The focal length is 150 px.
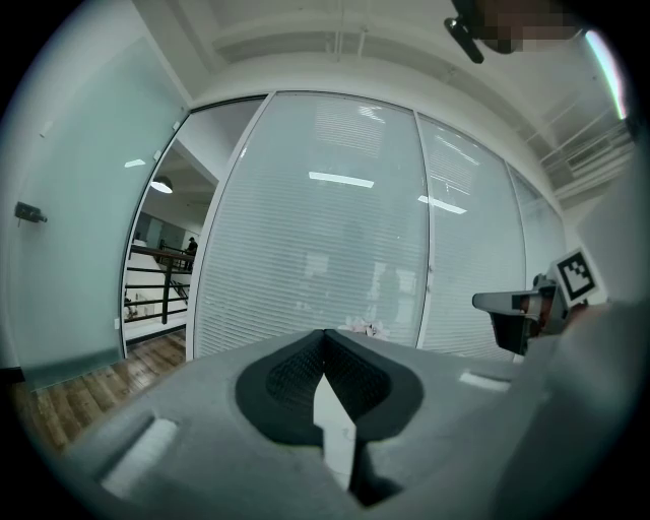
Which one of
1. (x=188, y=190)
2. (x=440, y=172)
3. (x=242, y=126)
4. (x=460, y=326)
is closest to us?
(x=460, y=326)

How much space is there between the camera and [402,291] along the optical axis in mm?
639

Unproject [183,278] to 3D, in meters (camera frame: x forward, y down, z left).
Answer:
(2.141, 0.388, 2.517)

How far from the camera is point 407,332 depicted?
614 millimetres

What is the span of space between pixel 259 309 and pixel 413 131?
1.40 metres

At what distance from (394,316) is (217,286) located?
81.8cm

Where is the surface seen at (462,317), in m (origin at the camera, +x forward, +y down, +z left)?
(0.608, 0.315, -0.716)

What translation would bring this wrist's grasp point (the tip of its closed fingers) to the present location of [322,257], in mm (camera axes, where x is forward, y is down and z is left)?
(547, -52, 18)

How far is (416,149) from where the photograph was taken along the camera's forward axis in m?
0.74

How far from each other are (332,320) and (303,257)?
29.9cm

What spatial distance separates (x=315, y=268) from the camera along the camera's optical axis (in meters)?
0.65

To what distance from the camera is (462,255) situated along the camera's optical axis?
0.65m

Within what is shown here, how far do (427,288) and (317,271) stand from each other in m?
0.51

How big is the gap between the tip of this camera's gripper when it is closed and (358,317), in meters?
0.57

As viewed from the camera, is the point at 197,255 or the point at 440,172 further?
the point at 440,172

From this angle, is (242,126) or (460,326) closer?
(460,326)

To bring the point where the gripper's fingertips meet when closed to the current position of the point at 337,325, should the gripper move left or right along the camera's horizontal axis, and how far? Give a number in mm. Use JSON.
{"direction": "right", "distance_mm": 47}

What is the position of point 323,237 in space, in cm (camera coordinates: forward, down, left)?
(66.7, -8.8, 0.6)

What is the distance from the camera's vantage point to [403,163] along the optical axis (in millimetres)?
727

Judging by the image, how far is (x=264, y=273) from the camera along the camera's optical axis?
640 millimetres

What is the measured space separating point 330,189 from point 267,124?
638 mm

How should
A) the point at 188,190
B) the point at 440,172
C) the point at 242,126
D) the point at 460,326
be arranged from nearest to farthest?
1. the point at 460,326
2. the point at 440,172
3. the point at 242,126
4. the point at 188,190

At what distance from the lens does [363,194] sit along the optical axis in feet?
2.28

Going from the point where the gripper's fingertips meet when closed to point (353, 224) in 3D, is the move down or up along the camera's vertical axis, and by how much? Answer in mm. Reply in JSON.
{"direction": "up", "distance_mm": 199}

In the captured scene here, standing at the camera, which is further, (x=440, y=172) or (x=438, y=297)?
(x=440, y=172)

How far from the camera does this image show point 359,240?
0.67m

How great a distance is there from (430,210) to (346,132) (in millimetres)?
644
